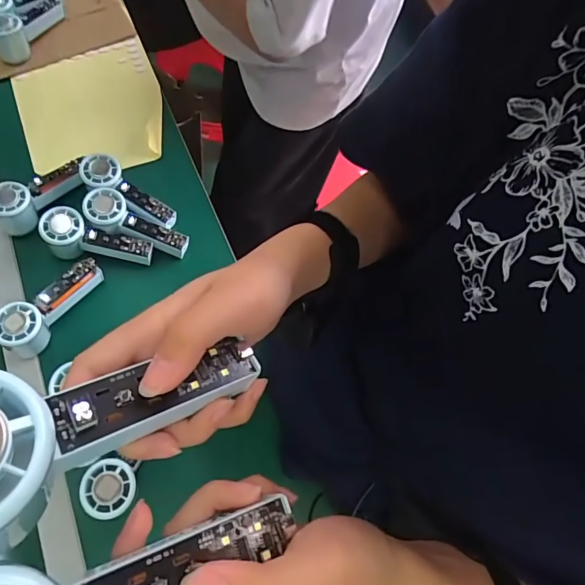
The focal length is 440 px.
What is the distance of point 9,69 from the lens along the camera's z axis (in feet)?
2.204

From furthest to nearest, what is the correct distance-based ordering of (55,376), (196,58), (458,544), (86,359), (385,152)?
(196,58) > (55,376) > (385,152) > (458,544) > (86,359)

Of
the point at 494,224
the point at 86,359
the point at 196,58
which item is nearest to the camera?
the point at 86,359

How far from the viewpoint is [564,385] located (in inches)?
9.21

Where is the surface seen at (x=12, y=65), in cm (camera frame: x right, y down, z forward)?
(-48.5, -39.2, 67.2)

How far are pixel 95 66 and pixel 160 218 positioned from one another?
0.356 meters

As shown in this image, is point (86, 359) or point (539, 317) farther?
point (539, 317)

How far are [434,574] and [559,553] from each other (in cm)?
5.7

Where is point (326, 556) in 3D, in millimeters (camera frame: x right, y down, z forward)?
(11, 105, 181)

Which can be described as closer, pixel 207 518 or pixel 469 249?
pixel 207 518

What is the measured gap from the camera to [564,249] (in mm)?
226

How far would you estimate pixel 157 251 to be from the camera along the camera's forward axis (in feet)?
1.975

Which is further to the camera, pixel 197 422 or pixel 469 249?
pixel 469 249

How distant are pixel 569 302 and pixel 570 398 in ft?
0.150

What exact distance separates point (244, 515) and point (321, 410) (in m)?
0.215

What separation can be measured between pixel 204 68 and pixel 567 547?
1.521 meters

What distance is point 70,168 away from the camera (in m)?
0.598

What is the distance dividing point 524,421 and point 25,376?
0.535m

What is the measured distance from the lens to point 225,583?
162 millimetres

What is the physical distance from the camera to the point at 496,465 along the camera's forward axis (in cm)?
26.2

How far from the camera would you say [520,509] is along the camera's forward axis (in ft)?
0.810

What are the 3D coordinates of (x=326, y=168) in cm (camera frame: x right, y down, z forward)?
(6.8, -28.3, 100.1)

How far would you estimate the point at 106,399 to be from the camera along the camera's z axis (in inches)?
6.88
